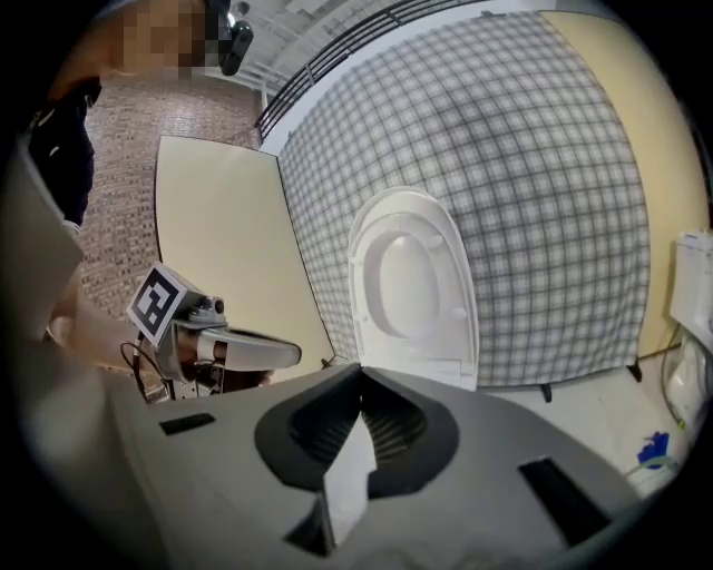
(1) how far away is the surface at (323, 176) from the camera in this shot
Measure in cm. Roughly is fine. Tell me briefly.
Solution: Roughly 85 cm.
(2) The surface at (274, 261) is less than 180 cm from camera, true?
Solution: Yep
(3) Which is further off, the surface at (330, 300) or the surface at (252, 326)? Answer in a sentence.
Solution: The surface at (330, 300) lies farther out.
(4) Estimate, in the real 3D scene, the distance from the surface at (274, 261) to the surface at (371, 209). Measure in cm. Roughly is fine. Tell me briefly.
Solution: Just about 81 cm.
